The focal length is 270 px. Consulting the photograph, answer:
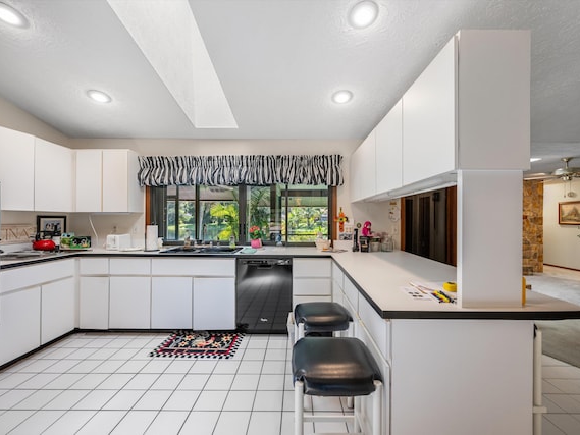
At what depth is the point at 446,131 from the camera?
116 cm

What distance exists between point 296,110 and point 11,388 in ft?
10.9

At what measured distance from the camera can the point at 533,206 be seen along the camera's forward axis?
662 cm

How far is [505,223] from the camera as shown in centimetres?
113

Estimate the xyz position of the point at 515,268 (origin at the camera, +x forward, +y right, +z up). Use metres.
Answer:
(1.14, 0.94, -0.21)

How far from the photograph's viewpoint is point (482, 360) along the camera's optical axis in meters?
1.12

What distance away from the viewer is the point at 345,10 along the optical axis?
1721 millimetres

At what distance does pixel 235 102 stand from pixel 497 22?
213 cm

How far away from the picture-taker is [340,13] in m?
1.75

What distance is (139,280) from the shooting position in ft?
9.72

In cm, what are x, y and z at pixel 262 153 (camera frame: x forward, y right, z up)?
(354, -36, 84)

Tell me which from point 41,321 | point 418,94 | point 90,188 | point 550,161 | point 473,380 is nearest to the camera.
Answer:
point 473,380

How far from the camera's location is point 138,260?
2982mm

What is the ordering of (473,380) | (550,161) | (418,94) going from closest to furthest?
(473,380) → (418,94) → (550,161)

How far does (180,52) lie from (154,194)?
1735mm

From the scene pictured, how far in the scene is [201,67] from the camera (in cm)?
325

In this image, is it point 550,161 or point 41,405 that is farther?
point 550,161

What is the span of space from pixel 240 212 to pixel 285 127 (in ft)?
4.04

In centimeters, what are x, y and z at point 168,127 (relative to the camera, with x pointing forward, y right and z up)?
(328, -146, 108)

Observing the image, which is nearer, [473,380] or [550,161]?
[473,380]

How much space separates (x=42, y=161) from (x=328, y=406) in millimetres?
3551

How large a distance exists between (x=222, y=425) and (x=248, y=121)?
2.76 m

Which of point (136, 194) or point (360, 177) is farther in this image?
point (136, 194)
